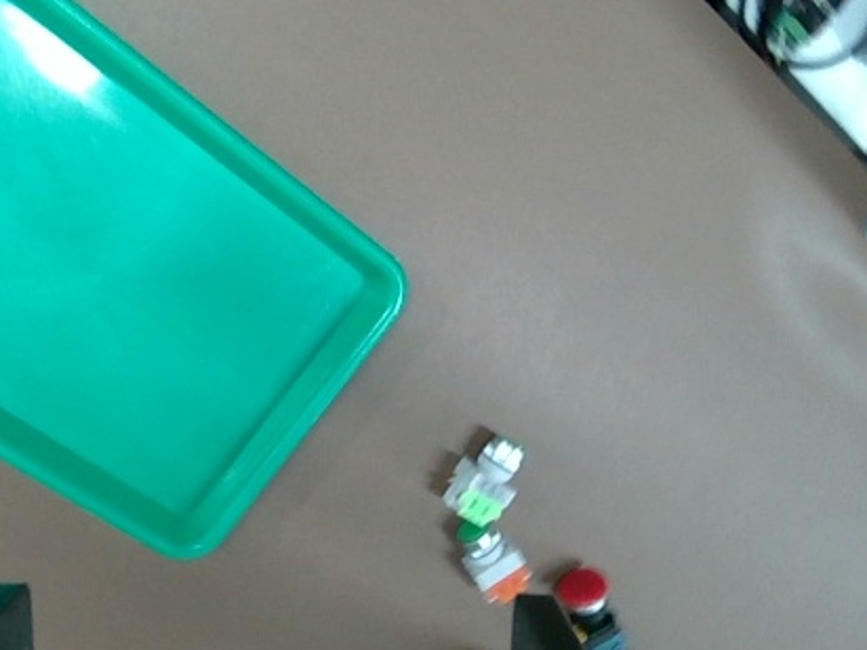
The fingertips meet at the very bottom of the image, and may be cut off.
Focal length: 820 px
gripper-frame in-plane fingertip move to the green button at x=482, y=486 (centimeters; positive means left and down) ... [-12.5, 8.8]
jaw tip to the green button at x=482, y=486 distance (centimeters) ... 44.9
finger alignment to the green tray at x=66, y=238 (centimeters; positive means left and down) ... [15.2, -8.9]
